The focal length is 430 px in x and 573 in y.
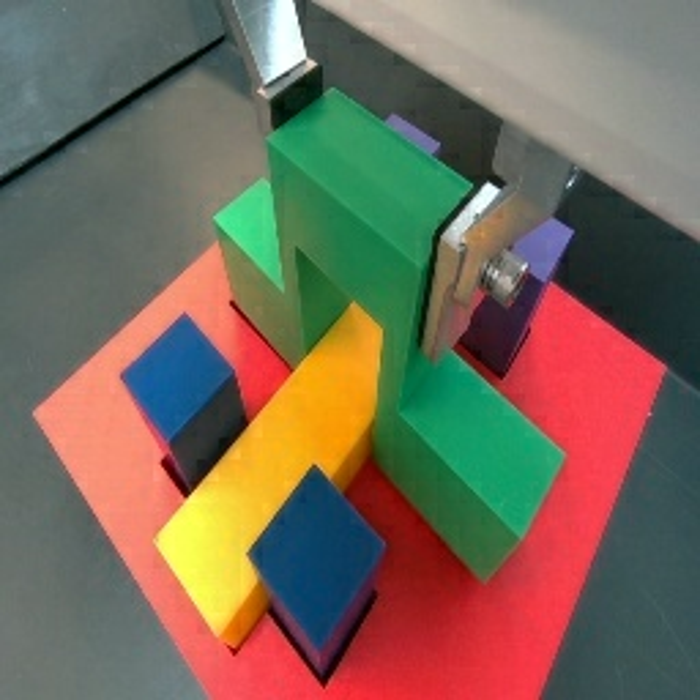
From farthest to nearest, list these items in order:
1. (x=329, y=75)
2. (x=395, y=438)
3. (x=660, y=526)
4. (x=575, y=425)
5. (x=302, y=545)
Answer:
(x=329, y=75), (x=660, y=526), (x=575, y=425), (x=395, y=438), (x=302, y=545)

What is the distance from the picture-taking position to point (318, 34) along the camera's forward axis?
13.97 inches

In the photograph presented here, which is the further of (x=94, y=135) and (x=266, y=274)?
(x=94, y=135)

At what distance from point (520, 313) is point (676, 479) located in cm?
15.4

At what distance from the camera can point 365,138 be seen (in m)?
0.14

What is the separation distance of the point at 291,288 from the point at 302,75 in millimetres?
62

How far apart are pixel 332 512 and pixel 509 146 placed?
90mm

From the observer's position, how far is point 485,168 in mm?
307

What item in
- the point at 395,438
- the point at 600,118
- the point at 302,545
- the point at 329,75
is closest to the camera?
the point at 600,118

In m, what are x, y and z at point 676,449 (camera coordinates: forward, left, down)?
(0.261, -0.207, 0.047)

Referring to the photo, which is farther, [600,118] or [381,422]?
[381,422]

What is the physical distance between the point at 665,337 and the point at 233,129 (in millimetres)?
359

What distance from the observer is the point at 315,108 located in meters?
0.14

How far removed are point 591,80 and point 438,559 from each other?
0.15m

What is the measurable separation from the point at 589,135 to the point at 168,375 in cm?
13.7

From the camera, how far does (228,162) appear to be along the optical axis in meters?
0.37

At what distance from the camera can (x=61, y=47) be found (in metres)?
0.37

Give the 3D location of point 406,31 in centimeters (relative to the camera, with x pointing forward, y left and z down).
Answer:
(7.8, -1.2, -4.4)

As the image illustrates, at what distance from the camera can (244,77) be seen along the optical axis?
0.42 m

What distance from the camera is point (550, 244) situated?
0.18m

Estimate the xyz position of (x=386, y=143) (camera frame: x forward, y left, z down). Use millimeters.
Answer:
(136, -14, -49)

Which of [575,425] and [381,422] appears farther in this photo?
[575,425]

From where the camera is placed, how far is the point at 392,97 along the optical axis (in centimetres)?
33.3
